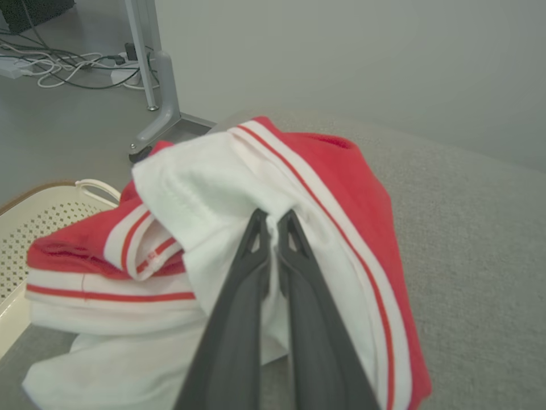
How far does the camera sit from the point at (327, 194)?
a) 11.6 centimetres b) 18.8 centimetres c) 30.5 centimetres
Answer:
a
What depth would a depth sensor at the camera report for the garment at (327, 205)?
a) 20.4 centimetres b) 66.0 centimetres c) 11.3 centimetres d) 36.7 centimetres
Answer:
c
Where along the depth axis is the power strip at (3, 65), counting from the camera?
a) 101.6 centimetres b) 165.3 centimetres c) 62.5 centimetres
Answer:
a
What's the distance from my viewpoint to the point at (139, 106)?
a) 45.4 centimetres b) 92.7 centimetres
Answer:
b
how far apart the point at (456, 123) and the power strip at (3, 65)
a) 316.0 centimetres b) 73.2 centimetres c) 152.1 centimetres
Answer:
c
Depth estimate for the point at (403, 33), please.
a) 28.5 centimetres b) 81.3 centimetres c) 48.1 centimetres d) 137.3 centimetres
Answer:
c
